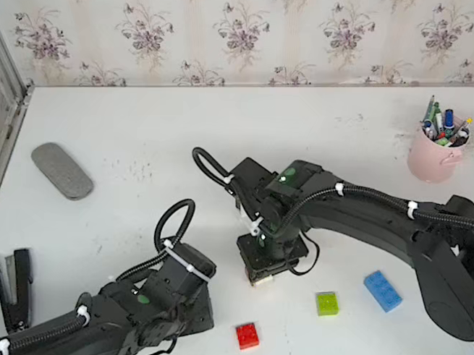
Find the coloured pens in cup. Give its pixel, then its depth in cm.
(439, 125), 102.7 cm
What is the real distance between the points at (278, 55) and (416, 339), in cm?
65.1
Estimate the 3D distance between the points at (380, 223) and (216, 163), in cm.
28.2
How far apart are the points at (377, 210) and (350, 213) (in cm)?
3.1
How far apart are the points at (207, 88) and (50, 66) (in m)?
0.359
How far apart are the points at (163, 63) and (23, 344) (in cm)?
80.0
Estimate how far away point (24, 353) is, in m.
0.483
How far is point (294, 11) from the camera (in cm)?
112.3
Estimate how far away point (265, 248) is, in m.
0.790
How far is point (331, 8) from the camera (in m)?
1.117
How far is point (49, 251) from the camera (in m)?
0.945
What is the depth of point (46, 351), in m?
0.500
